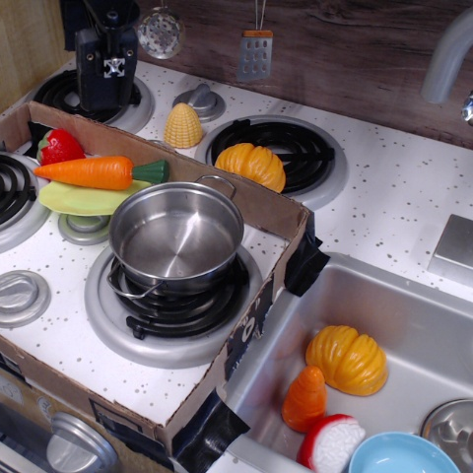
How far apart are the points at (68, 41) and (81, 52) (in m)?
0.073
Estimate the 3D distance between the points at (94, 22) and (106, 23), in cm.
3.2
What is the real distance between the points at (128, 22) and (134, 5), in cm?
1.4
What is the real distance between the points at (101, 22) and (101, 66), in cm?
2.5
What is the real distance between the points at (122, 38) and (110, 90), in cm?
5.3
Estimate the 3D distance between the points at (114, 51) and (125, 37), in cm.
1.1
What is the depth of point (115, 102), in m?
0.333
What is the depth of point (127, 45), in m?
0.292
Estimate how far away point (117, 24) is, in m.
0.277
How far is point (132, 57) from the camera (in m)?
0.299
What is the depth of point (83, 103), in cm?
32.4
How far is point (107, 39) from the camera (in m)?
0.275
